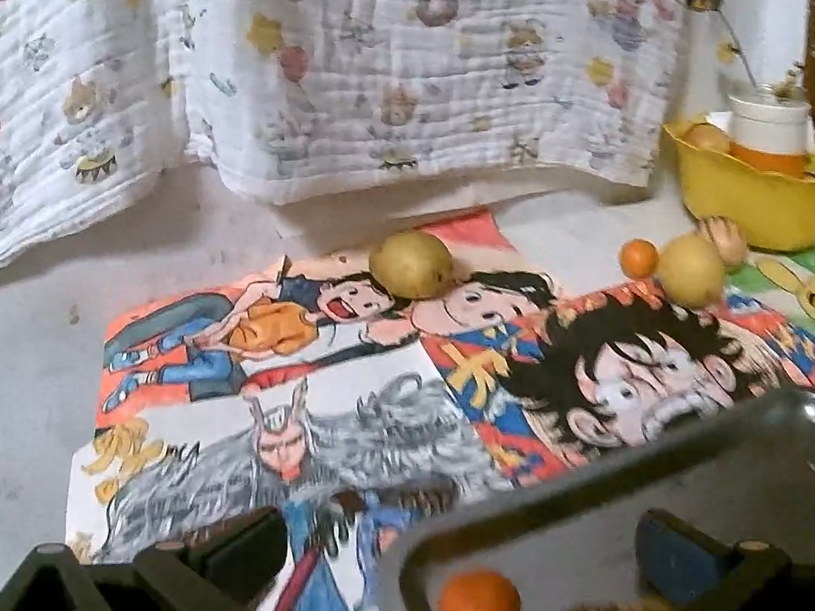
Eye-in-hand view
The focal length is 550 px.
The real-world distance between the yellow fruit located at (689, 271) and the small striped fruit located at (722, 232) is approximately 3 inches.
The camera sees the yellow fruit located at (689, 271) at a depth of 15 inches.
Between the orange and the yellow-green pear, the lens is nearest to the orange.
